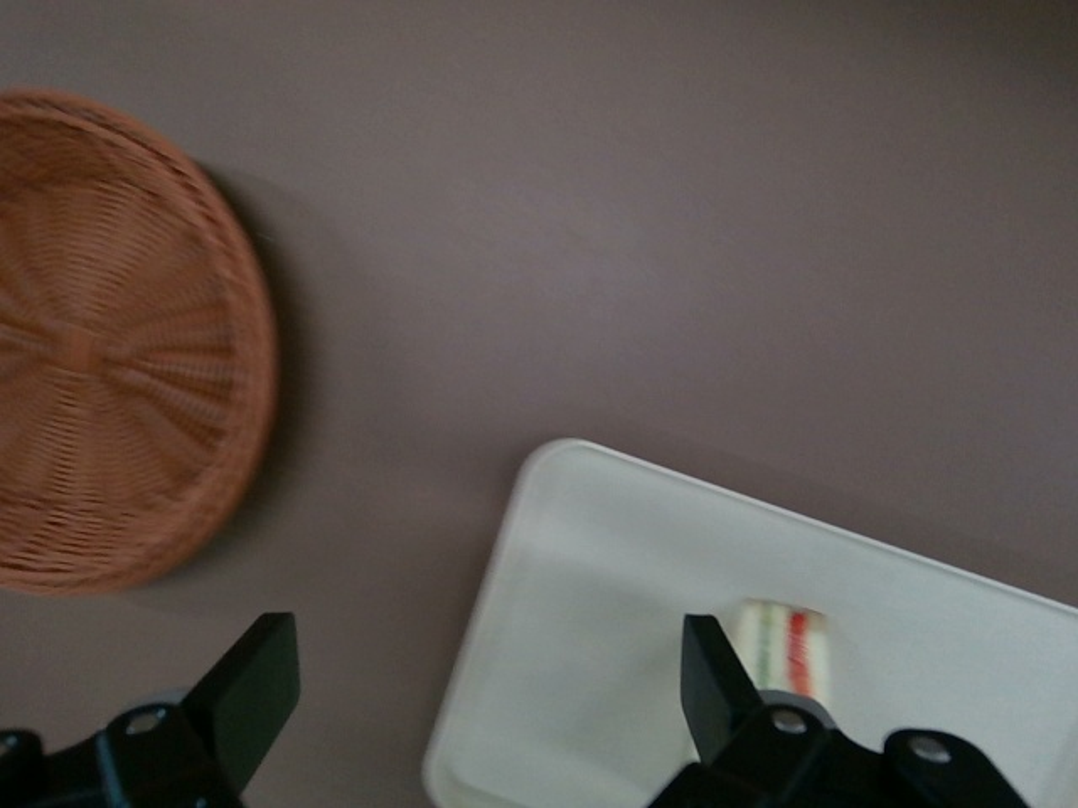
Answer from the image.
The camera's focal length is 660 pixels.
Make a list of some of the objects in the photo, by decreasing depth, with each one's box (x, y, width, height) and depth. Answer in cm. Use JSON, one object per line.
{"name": "white plastic tray", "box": [424, 441, 654, 367], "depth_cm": 41.7}
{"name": "brown wicker basket", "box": [0, 91, 276, 503], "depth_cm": 41.5}
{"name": "white striped object", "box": [731, 599, 99, 108], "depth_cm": 38.4}

